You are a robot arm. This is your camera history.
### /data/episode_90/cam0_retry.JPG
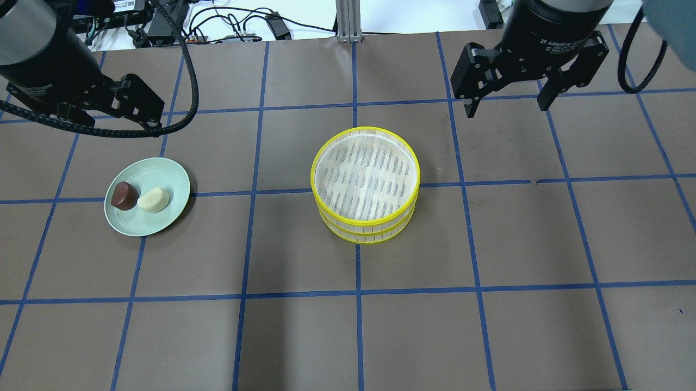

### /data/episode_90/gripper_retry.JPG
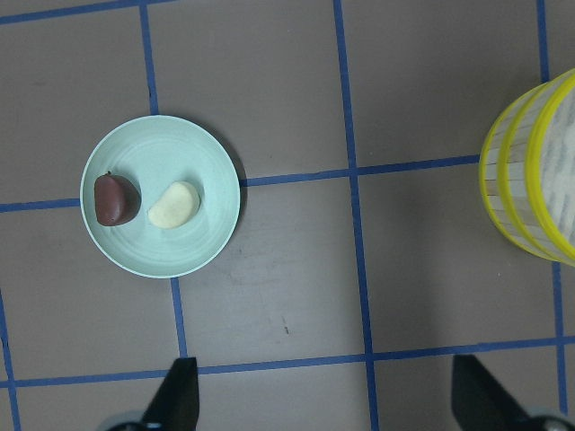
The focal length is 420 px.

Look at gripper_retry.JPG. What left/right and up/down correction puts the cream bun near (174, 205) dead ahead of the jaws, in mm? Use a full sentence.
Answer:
To line the gripper up with the cream bun near (174, 205), it should move 150 mm to the left and 36 mm up.
